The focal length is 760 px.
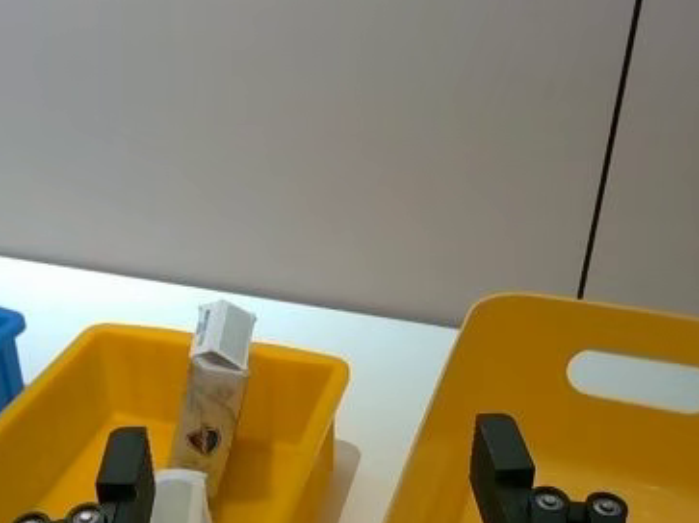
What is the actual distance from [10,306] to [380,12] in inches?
15.89

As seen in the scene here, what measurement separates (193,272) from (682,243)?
0.416m

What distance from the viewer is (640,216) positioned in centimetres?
58.8

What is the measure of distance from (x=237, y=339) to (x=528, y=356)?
0.585 feet

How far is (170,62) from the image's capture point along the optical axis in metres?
0.632

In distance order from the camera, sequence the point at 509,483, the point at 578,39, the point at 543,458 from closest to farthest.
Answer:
the point at 509,483 → the point at 543,458 → the point at 578,39

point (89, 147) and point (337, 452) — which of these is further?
point (89, 147)

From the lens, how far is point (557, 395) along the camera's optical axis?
0.476 m

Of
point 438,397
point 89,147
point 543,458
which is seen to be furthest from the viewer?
point 89,147

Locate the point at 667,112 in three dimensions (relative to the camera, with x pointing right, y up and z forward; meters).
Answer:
(0.218, 0.101, 0.552)

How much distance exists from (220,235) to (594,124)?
326 millimetres

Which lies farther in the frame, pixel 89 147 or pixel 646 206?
pixel 89 147

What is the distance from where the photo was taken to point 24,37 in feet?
2.144

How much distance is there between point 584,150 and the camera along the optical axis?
0.579 meters

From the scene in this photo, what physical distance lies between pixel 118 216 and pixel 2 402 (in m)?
0.255

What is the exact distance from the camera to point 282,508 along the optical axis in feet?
1.194

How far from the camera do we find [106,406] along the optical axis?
0.506m

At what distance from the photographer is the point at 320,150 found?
63.4 cm

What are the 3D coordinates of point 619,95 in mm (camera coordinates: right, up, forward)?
(187, 115, 560)

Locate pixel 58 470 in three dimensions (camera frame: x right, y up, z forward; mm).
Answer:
(-182, -130, 450)

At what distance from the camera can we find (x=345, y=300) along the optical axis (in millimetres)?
689

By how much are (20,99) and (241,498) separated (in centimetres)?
44.0
